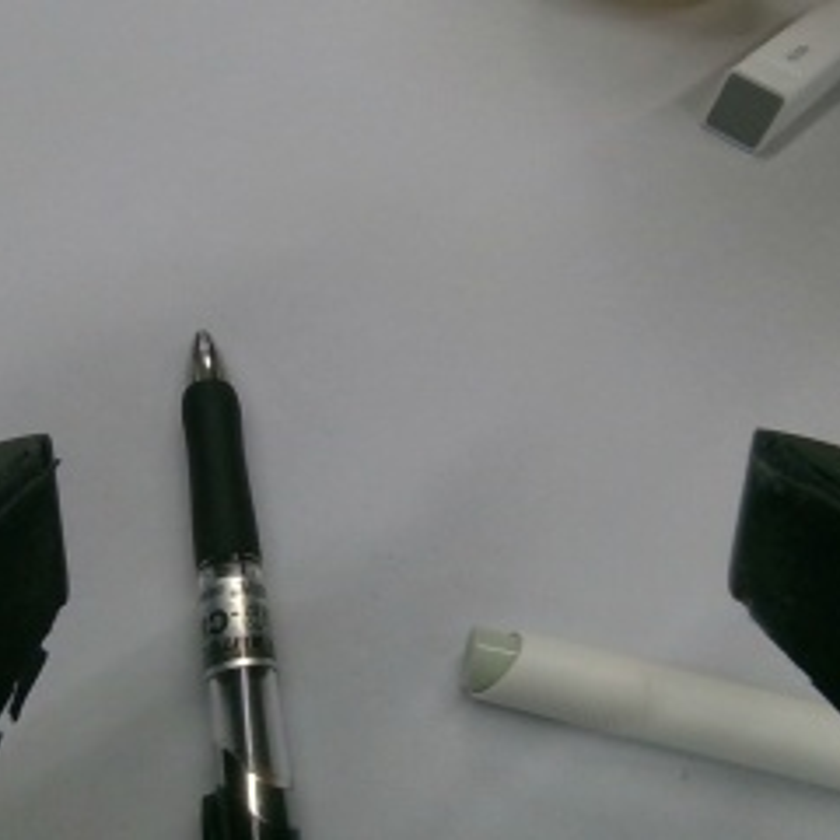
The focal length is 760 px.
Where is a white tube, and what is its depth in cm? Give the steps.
Position in the image: (572, 684)
Opposite edges: (682, 748), (700, 676)
Size in pixels = √((700 − 682)² + (748 − 676)²) = 74 px
True size ≈ 1.2 cm
Distance = focal length × true size ÷ size in pixels = 760 × 1.2 ÷ 74 = 12.3 cm
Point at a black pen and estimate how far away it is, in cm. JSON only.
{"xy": [253, 789], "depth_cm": 11.4}
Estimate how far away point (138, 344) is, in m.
0.170
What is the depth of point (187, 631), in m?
0.135
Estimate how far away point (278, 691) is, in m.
0.126
